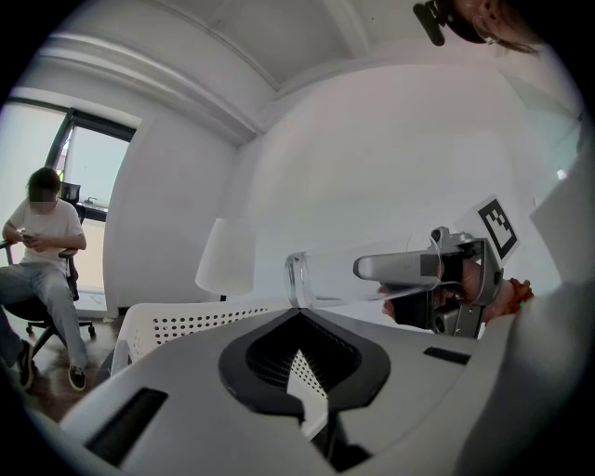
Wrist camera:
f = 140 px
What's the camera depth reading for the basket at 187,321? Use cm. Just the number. 19.4
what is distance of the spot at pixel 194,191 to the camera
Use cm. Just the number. 118.3
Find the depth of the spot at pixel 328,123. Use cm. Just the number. 73.9
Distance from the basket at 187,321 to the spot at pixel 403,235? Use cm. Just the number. 68.7
